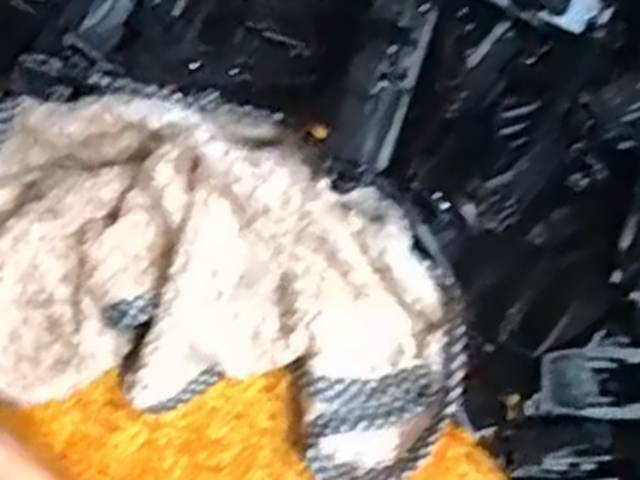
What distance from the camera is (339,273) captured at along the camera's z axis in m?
0.29

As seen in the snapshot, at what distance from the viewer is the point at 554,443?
0.28 meters

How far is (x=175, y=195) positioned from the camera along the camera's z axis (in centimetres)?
28.5

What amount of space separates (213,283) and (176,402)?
4.0 centimetres

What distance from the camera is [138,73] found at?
1.016 ft

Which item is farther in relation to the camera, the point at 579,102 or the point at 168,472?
the point at 168,472

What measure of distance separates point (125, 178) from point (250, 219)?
0.05 meters

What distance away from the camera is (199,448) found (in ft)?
0.93

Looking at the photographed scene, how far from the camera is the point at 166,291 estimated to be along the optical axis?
0.27 meters

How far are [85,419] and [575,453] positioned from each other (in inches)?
5.65

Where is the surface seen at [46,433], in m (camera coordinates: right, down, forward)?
(-0.081, 0.057, 0.284)

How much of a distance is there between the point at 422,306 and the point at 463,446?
0.144 feet

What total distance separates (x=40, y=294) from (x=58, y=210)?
0.087 feet

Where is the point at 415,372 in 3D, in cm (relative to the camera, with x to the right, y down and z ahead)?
(2.8, 3.9, 28.3)

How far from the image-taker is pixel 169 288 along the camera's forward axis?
27.2 centimetres

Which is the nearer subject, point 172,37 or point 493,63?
point 493,63

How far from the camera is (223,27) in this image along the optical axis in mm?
302

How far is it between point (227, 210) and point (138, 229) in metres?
0.03

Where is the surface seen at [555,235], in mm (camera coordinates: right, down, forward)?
(68, -1, 274)

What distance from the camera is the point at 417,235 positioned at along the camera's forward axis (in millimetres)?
288

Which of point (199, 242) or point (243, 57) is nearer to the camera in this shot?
point (199, 242)
